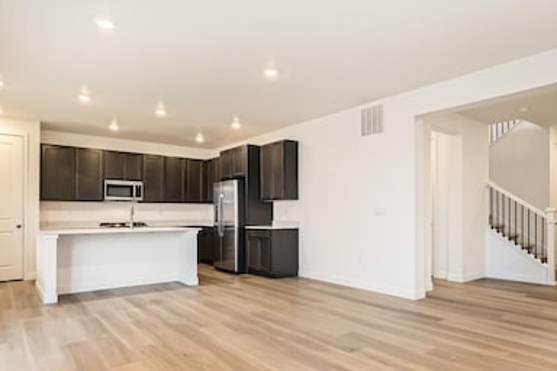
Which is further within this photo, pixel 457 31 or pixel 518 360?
pixel 457 31

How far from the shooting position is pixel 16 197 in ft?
20.1

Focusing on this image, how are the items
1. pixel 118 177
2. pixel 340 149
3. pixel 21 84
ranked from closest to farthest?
pixel 21 84 → pixel 340 149 → pixel 118 177

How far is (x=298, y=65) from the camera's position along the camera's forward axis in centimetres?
396

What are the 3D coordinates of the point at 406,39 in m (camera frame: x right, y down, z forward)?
(1.12, -1.25, 3.38)

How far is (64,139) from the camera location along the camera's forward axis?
7182mm

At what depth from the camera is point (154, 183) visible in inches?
311

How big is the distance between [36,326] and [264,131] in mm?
4756

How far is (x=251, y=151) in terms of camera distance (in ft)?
23.0

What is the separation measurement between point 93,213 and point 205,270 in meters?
2.49

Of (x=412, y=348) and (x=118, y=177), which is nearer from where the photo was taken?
(x=412, y=348)

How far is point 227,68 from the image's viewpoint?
4.05 meters

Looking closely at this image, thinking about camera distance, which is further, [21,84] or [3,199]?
[3,199]

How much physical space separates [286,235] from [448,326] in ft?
10.8

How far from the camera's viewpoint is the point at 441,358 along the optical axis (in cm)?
269

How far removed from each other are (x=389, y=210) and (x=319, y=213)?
1.40 meters

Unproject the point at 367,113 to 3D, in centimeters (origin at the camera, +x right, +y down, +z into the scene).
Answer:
(126, -98, 537)

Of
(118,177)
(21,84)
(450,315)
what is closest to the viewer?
(450,315)

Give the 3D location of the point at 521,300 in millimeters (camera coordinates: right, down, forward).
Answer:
(2992, 1433, 4514)

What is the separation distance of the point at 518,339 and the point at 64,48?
15.7 feet

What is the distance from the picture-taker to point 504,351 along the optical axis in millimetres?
2827

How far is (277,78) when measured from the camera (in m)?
4.35

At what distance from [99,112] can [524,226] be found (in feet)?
23.3
